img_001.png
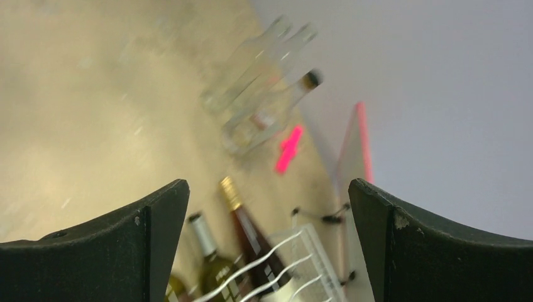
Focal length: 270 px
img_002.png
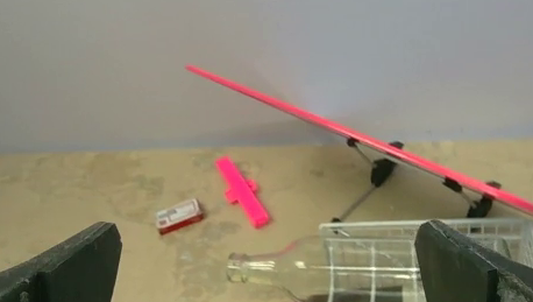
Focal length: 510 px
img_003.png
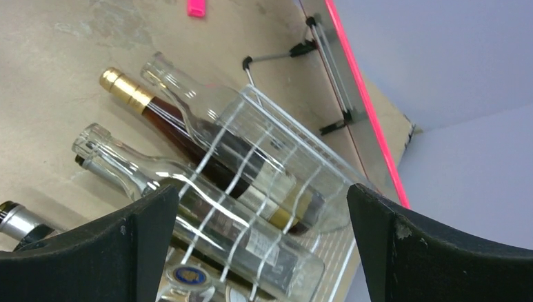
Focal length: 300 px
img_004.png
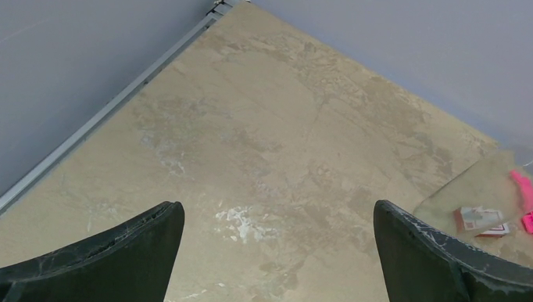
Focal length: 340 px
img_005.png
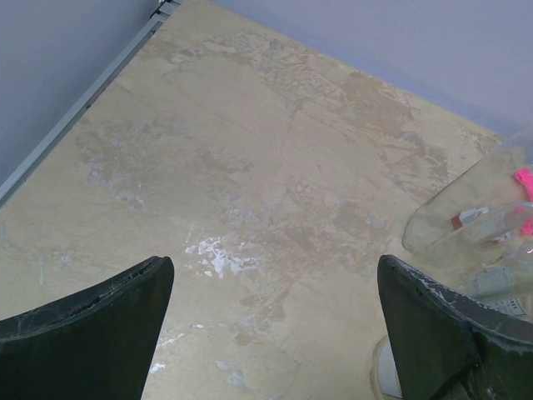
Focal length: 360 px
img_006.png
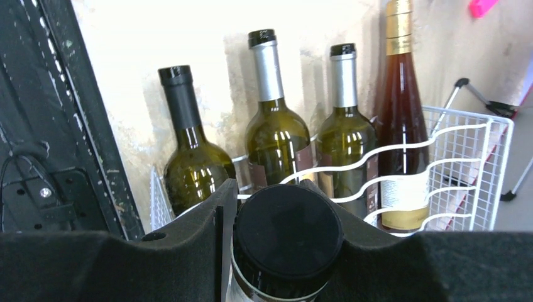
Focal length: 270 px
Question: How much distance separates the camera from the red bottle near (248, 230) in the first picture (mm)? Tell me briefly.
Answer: That's 499 millimetres.

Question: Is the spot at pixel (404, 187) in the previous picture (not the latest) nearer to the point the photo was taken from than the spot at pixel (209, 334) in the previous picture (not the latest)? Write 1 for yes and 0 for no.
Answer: 0

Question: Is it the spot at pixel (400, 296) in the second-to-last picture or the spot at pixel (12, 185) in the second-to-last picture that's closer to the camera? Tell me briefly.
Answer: The spot at pixel (400, 296) in the second-to-last picture, I think.

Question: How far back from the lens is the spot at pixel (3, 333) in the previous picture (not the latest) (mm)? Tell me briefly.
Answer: Somewhere near 74 millimetres.

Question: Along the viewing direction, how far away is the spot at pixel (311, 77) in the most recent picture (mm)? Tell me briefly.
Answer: It's 348 millimetres away.

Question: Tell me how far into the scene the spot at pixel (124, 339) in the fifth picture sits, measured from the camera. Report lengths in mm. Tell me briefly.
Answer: It's about 107 millimetres away.

